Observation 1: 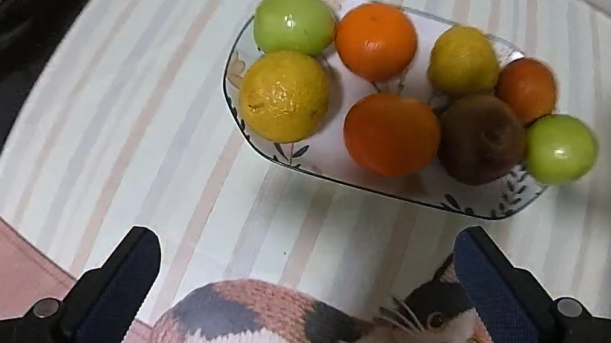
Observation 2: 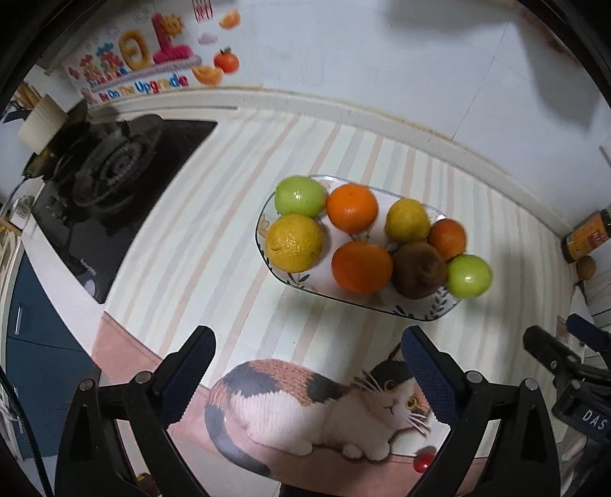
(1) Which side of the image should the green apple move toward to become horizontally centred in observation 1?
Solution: left
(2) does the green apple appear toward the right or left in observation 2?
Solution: right
